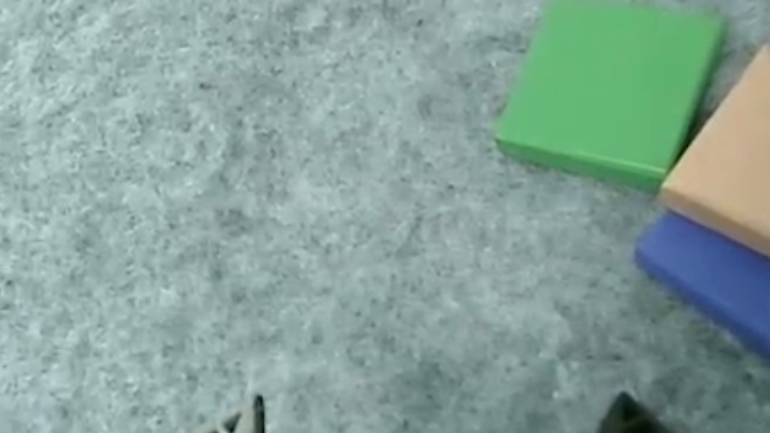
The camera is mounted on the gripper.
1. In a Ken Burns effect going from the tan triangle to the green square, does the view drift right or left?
left
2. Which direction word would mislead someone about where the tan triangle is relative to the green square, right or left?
left
